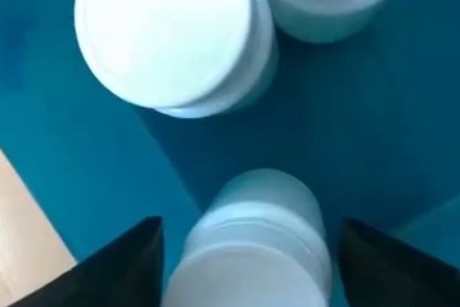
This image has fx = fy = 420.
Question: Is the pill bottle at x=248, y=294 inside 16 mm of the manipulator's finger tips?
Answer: no

